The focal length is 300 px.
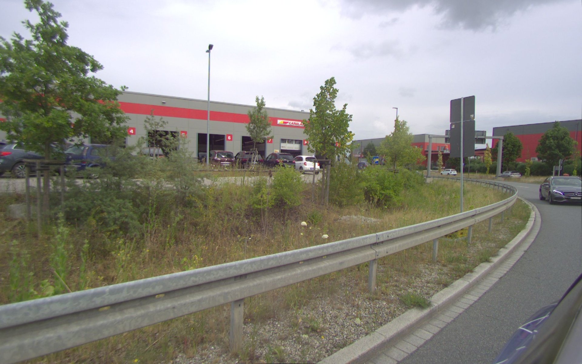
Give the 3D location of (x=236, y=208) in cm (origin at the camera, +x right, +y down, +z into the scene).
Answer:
(-186, 105, 1097)

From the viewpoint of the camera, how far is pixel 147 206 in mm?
8923

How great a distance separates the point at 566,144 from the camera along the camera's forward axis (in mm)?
53135

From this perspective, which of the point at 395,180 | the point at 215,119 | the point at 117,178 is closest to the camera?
the point at 117,178

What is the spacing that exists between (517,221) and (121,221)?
37.8 ft

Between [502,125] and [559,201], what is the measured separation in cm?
7496

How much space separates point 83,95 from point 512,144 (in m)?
77.7

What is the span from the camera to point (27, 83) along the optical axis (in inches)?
269

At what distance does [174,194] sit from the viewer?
884 centimetres

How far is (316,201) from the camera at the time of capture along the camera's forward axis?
1282 cm

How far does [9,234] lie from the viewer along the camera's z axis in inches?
288

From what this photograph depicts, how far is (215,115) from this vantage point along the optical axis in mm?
33664

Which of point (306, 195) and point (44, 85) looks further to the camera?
point (306, 195)

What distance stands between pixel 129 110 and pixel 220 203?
25784mm

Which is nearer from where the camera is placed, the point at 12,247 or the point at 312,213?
the point at 12,247

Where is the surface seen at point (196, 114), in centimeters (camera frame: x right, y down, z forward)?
(-990, -672, 3276)

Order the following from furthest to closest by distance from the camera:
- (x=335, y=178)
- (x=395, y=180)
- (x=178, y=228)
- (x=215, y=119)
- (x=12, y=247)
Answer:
(x=215, y=119)
(x=395, y=180)
(x=335, y=178)
(x=178, y=228)
(x=12, y=247)

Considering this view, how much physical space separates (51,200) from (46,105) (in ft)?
8.44

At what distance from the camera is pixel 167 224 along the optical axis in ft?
30.4

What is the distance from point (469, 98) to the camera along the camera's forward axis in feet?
25.4

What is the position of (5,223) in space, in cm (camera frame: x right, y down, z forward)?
(-728, 111, 779)

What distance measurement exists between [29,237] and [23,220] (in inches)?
43.5
